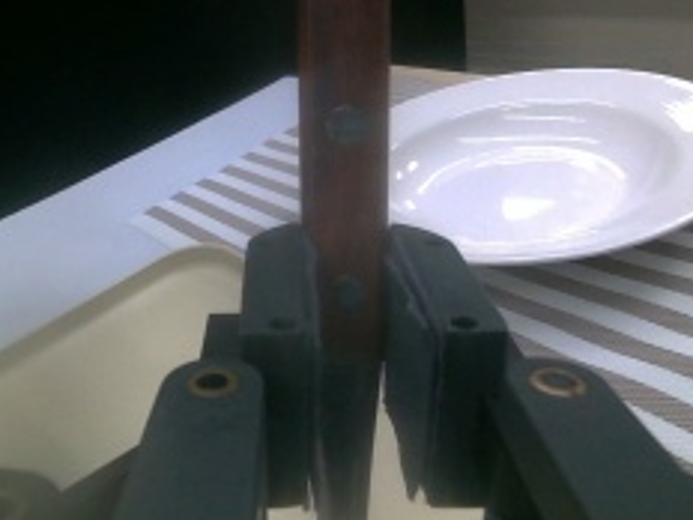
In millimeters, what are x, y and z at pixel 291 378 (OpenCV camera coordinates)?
(-6, 13, 72)

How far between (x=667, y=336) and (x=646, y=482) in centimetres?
23.4

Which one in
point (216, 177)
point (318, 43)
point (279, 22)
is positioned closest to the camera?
point (318, 43)

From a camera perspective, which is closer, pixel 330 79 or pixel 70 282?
pixel 330 79

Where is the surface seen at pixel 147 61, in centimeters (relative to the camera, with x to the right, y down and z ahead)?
(-27.6, -27.7, 87.3)

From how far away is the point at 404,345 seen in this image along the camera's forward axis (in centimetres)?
8.2

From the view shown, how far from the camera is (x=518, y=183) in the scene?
37.7cm

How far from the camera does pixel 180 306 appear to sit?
34.4 centimetres

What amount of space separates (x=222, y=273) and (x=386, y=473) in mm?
168

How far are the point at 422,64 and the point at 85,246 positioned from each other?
101.5 cm

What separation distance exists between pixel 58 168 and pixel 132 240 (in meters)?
0.493

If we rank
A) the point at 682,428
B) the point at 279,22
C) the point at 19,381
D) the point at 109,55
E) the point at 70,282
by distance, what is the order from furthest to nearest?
1. the point at 279,22
2. the point at 109,55
3. the point at 70,282
4. the point at 19,381
5. the point at 682,428

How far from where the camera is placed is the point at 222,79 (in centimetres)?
94.7

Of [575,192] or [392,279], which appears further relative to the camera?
[575,192]

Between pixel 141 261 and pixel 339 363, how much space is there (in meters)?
0.334

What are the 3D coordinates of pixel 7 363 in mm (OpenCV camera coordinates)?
(-175, 53, 322)

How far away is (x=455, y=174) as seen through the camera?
398 mm

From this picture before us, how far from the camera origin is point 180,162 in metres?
0.522

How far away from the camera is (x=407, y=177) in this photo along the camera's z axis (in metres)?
0.393

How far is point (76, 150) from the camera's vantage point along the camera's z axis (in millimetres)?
847

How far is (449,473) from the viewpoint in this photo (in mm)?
78

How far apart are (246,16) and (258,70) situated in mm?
80

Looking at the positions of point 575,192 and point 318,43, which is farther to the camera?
point 575,192
